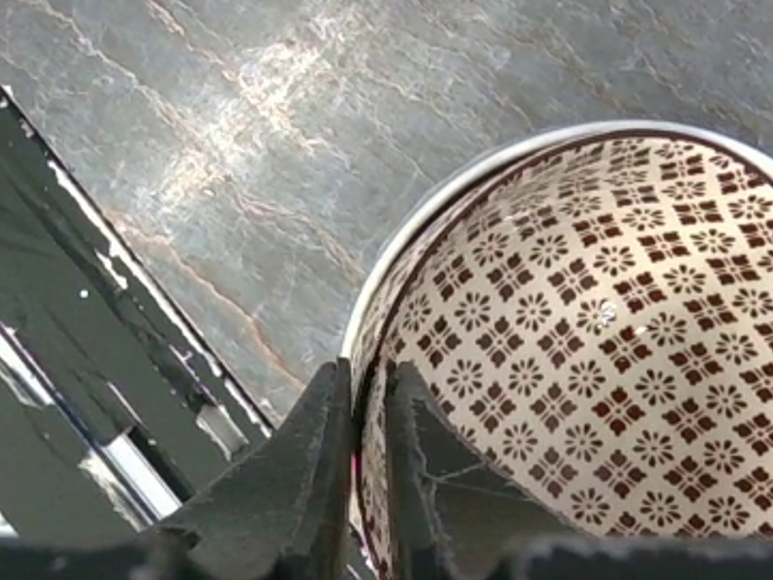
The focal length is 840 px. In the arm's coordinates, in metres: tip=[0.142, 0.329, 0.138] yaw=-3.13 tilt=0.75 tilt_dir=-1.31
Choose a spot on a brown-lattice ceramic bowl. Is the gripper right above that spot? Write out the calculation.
Brown-lattice ceramic bowl: pixel (639, 313)
Where the gripper would land: (457, 286)
Offset right in the picture ≈ 0.051 m
Offset up in the picture ≈ 0.004 m
Picture right, in the arm's axes = (cos(yaw), sin(yaw)) = (cos(-3.13), sin(-3.13)) = (-1.000, -0.012)
Picture up, in the arm's axes = (-sin(yaw), cos(yaw)) = (0.012, -1.000)
Move = offset right × picture right + offset up × picture up = 0.051 × (-1.000, -0.012) + 0.004 × (0.012, -1.000) = (-0.051, -0.005) m
Goal = tip + move = (0.142, 0.329) + (-0.051, -0.005) = (0.091, 0.324) m
Distance to move = √((-0.051)² + (-0.005)²) = 0.051 m
Lined up (within 0.02 m)? 0.051 ≥ 0.02, so no
